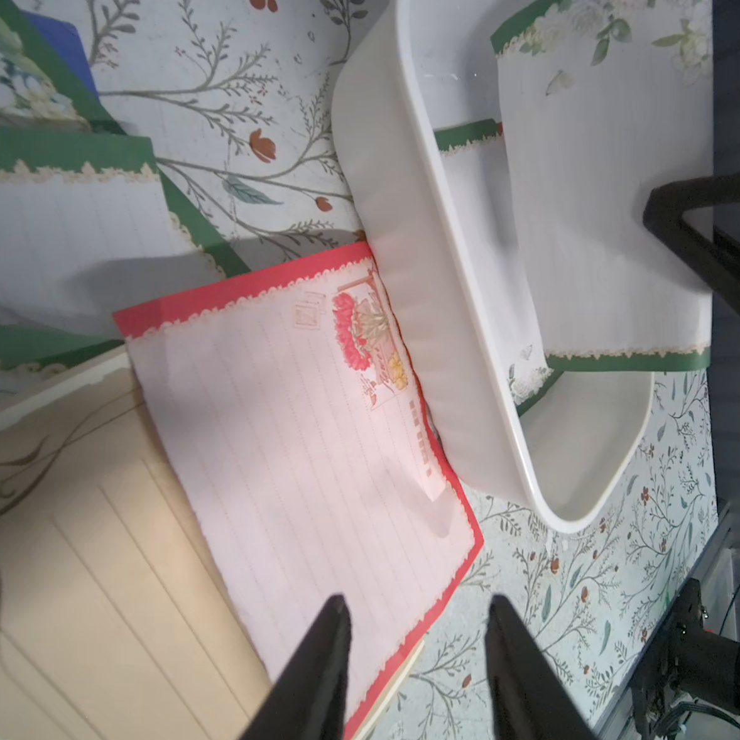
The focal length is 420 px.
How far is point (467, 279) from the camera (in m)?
0.150
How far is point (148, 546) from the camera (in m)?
0.126
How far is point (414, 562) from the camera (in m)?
0.203
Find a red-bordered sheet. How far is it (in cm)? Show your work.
Location: (317, 477)
Edge pixels: (238, 276), (394, 672)
Span in pixels = sqrt((394 - 238)^2 + (672 - 276)^2) = 426 px
Actual span ≈ 17.8 cm
Depth = focal length * actual span / span in pixels = 420 * 17.8 / 426 = 17.5 cm
